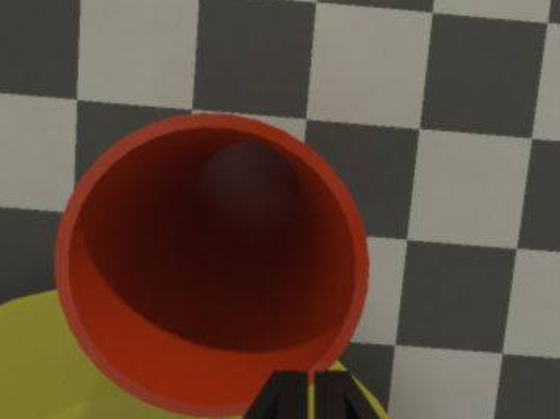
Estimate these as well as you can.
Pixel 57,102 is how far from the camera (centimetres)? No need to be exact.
23
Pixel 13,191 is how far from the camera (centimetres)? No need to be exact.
24
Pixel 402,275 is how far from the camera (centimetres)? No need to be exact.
24
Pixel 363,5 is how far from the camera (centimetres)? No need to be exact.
22
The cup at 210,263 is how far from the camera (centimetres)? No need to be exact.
20
